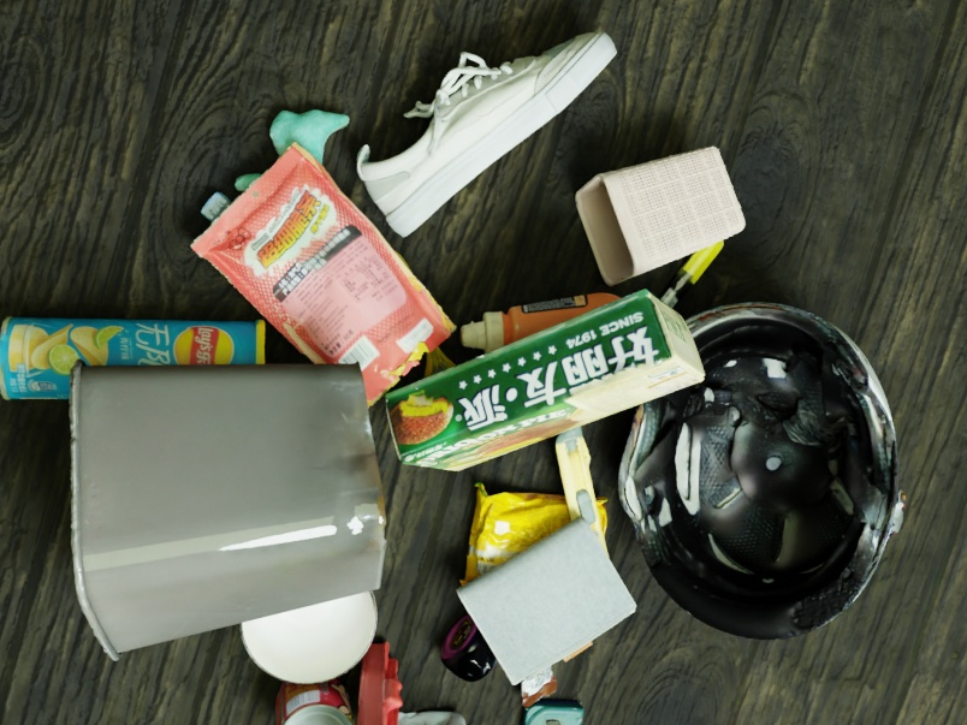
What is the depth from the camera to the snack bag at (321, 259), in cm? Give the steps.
Edge pixels: (243, 192), (417, 365)
True span parallel to the image plane ≈ 20.6 cm
Apparent span = √((417 - 243)² + (365 - 192)²) = 245 px
Focal length ≈ 1100 px
Depth = focal length · true span / apparent span = 1100 · 20.6 / 245 = 92.5 cm
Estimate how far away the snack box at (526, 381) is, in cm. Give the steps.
Edge pixels: (393, 439), (689, 330)
True span parallel to the image plane ≈ 25.7 cm
Apparent span = √((689 - 393)² + (439 - 330)²) = 315 px
Depth = focal length · true span / apparent span = 1100 · 25.7 / 315 = 89.7 cm
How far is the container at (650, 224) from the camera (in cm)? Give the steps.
Edge pixels: (587, 238), (731, 181)
True span parallel to the image plane ≈ 13.5 cm
Apparent span = √((731 - 587)² + (238 - 181)²) = 155 px
Depth = focal length · true span / apparent span = 1100 · 13.5 / 155 = 95.8 cm
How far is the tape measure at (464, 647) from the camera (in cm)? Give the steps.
Edge pixels: (451, 626), (483, 678)
True span parallel to the image plane ≈ 5.5 cm
Apparent span = √((483 - 451)² + (678 - 626)²) = 61 px
Depth = focal length · true span / apparent span = 1100 · 5.5 / 61 = 99.2 cm
